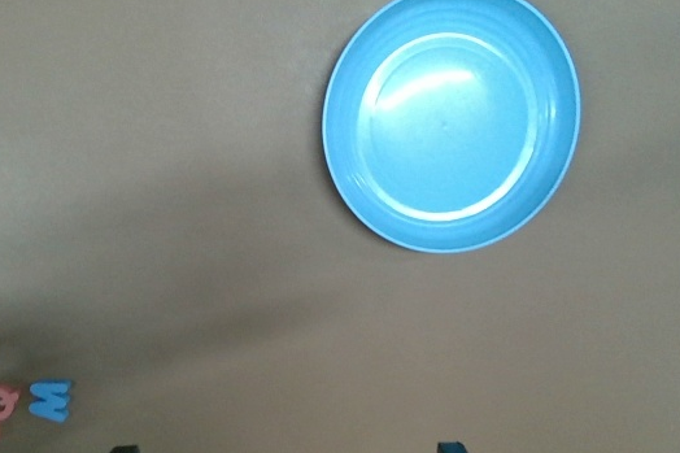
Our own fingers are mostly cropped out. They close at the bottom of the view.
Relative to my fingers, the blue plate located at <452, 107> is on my right.
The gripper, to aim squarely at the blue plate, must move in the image up.
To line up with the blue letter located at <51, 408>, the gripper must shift left.
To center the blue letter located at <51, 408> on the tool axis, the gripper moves 0.227 m left and 0.096 m down.
